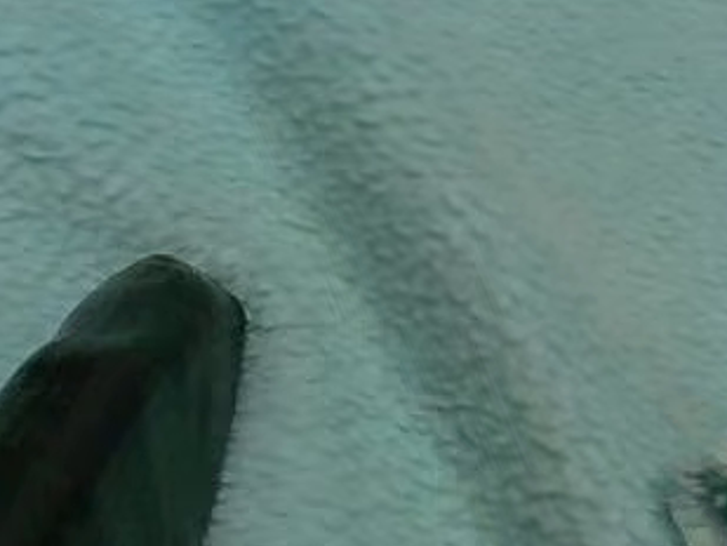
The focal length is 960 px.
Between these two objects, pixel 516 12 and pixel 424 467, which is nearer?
pixel 424 467

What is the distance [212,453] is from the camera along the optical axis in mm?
89

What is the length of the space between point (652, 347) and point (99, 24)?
0.068 m

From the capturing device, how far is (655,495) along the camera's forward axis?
0.086m

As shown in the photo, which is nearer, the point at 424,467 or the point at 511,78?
the point at 424,467

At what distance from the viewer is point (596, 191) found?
4.32 inches

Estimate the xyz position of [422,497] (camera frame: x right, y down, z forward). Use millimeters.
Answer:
(6, 21, 91)

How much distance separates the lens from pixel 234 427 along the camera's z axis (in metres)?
0.094

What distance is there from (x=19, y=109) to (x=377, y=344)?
44 mm

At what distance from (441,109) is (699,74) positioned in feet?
0.148

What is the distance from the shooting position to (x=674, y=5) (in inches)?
5.30

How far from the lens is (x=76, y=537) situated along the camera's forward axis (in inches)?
2.53

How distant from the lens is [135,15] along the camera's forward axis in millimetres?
108

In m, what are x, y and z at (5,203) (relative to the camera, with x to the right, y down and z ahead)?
(-0.035, -0.007, 0.099)

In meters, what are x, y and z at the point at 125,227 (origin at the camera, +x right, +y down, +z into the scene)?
(-0.024, -0.005, 0.100)

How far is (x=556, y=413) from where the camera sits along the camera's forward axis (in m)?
0.086

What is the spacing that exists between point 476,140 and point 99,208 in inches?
1.57

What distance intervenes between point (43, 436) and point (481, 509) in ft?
0.134

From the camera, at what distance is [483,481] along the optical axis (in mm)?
90

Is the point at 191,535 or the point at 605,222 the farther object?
the point at 605,222
